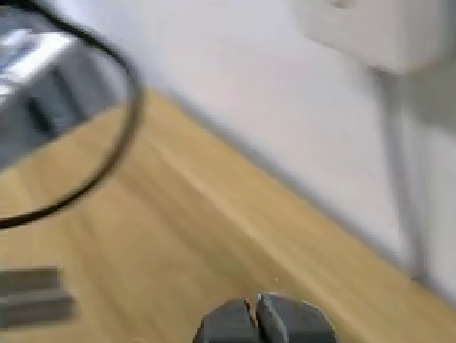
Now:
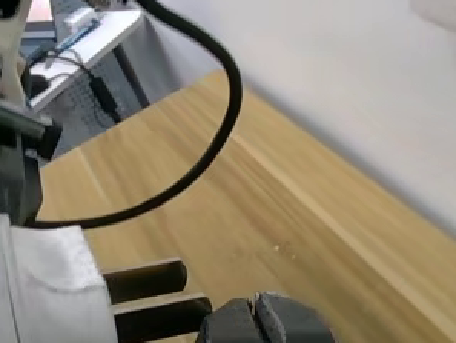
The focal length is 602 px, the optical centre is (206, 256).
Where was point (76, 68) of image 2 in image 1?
[11, 89]
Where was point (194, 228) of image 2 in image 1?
[123, 241]
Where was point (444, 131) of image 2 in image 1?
[345, 142]
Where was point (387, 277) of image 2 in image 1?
[302, 280]
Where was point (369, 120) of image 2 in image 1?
[283, 134]
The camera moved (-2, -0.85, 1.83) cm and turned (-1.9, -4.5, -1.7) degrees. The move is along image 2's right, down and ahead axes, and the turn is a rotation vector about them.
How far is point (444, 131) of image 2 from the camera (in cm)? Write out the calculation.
Match in image 1: (345, 142)
Lens distortion: small
With the camera's turn undone = (345, 142) rotated by (1.9, 4.5, 1.7) degrees = (401, 123)
Shift in x = 401 − 444 = -43 px
Pixels from centre = 401 − 206 = 195 px
Depth = (focal length × move right − pixels from centre × move ahead) ÷ shift = (602 × (-2) − 195 × 1.83) ÷ (-43) = (-1204 − 356.85) ÷ (-43) = -1560.85 ÷ (-43) = 36.3 cm
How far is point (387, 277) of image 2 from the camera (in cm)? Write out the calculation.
Match in image 1: (302, 280)
Lens distortion: small
With the camera's turn undone = (302, 280) rotated by (1.9, 4.5, 1.7) degrees = (351, 264)
Shift in x = 351 − 387 = -36 px
Pixels from centre = 351 − 206 = 145 px
Depth = (focal length × move right − pixels from centre × move ahead) ÷ shift = (602 × (-2) − 145 × 1.83) ÷ (-36) = (-1204 − 265.35) ÷ (-36) = -1469.35 ÷ (-36) = 40.8 cm
